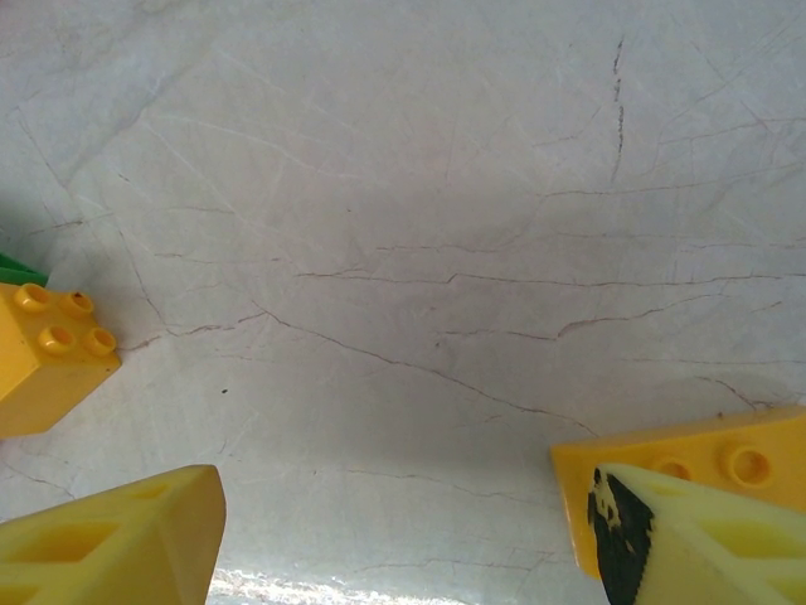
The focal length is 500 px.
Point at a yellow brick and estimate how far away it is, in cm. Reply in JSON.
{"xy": [57, 353], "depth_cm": 14.4}
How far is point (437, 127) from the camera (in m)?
0.15
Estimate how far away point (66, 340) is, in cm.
14.7
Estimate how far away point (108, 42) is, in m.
0.19
